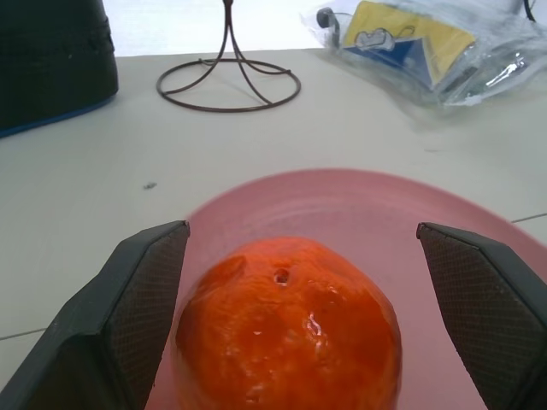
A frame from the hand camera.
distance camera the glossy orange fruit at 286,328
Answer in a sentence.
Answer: From where the picture was taken, the glossy orange fruit at 286,328 is about 7.3 cm away.
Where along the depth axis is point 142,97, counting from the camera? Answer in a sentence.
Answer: Seen from the camera, point 142,97 lies at a depth of 34.1 cm.
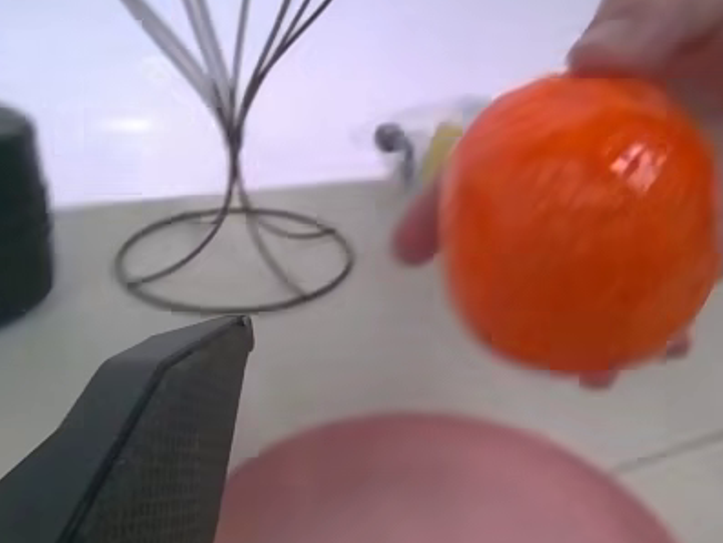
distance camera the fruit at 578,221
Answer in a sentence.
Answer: From where the picture was taken, the fruit at 578,221 is about 12.1 cm away.
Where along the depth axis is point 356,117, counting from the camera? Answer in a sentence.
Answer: Seen from the camera, point 356,117 lies at a depth of 61.6 cm.
